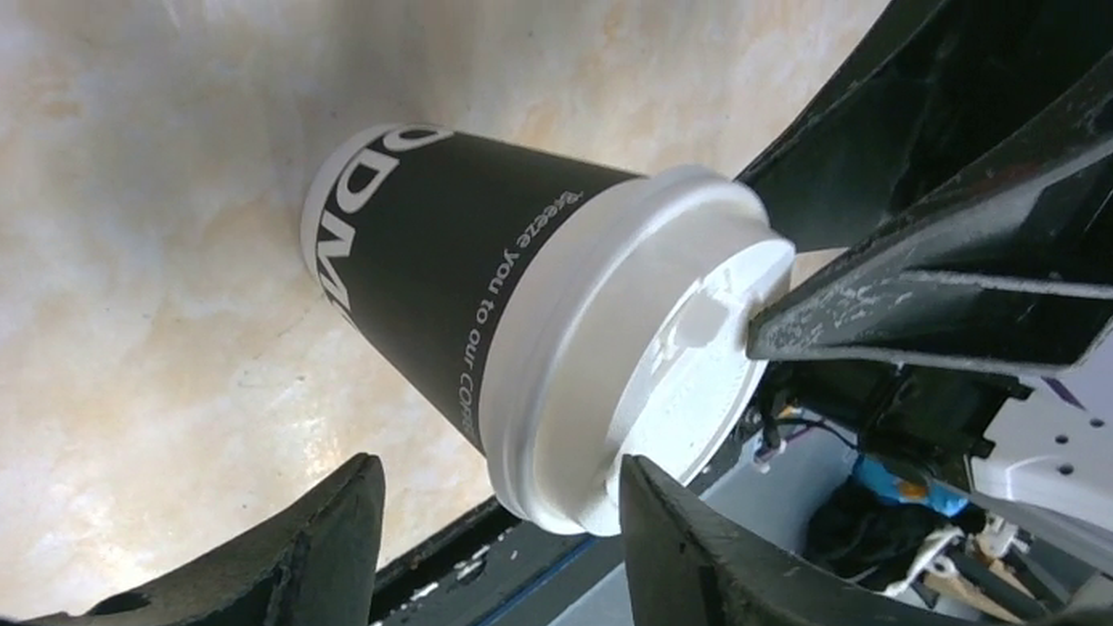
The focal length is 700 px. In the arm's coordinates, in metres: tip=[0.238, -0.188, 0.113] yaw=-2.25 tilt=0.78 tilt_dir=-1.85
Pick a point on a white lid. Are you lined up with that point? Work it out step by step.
White lid: pixel (622, 376)
Going straight down, the gripper lands at: (499, 473)
Error right in the picture ≈ 0.012 m
Error up in the picture ≈ 0.030 m
Picture right, in the arm's axes = (cos(yaw), sin(yaw)) = (cos(-2.25), sin(-2.25)) = (-0.628, -0.778)
Picture up, in the arm's axes = (-sin(yaw), cos(yaw)) = (0.778, -0.628)
Move = error right * picture right + error up * picture up = 0.012 * (-0.628, -0.778) + 0.030 * (0.778, -0.628) = (0.016, -0.028) m
Goal = tip + move = (0.238, -0.188) + (0.016, -0.028) = (0.254, -0.216) m
Distance to move = sqrt(0.016^2 + (-0.028)^2) = 0.032 m
Lined up (within 0.02 m)? 0.032 >= 0.02, so no
